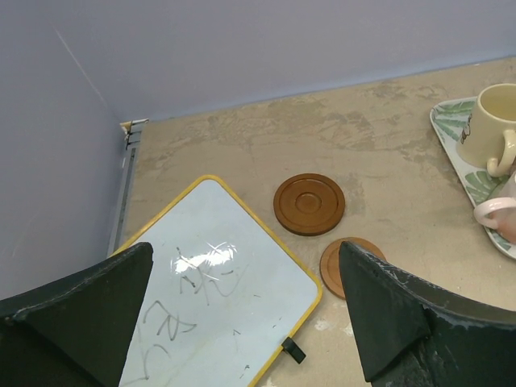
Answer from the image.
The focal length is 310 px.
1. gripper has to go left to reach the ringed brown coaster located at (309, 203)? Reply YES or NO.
NO
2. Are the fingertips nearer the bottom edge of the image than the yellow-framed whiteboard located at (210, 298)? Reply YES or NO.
NO
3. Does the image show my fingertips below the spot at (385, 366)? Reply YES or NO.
NO
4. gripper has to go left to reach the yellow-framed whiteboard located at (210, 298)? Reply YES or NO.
YES
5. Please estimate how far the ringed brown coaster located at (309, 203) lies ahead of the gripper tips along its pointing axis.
9.4 in
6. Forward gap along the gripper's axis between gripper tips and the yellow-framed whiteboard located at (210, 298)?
2.8 in
